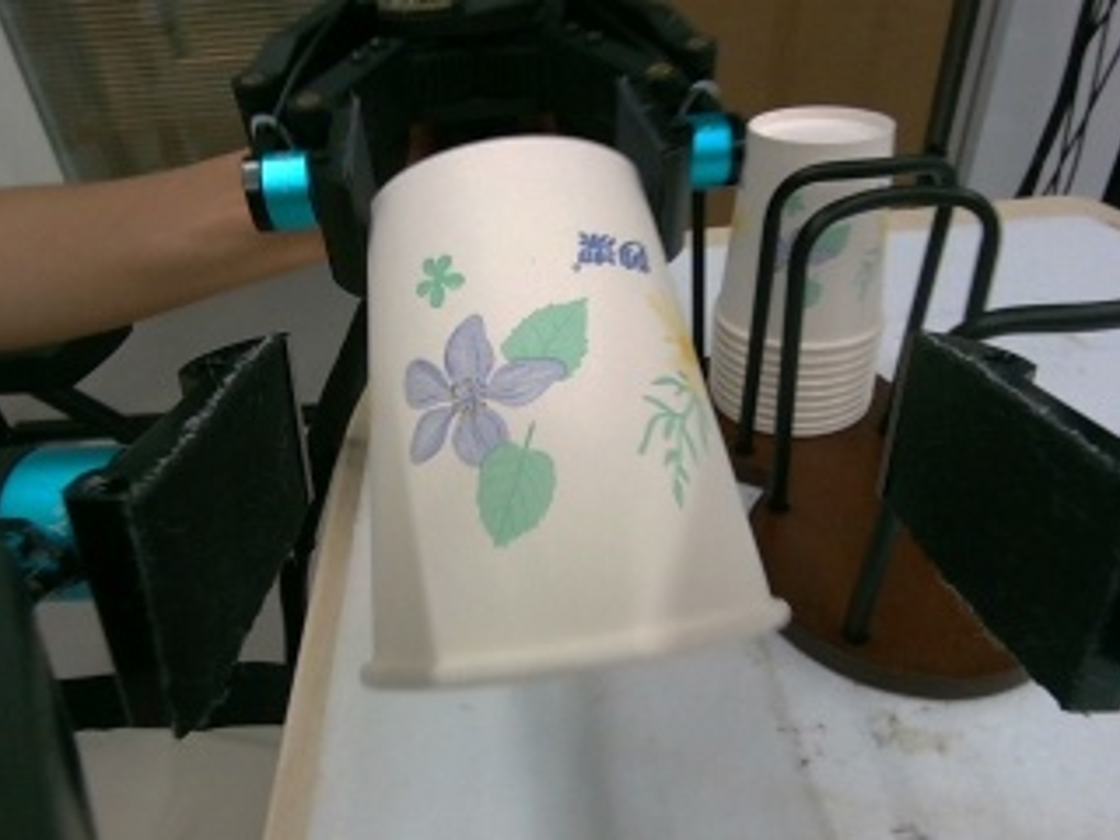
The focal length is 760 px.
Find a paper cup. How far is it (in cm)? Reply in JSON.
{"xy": [565, 551], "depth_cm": 10.4}
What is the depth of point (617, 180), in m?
0.127
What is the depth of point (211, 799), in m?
0.357
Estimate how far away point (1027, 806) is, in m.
0.203
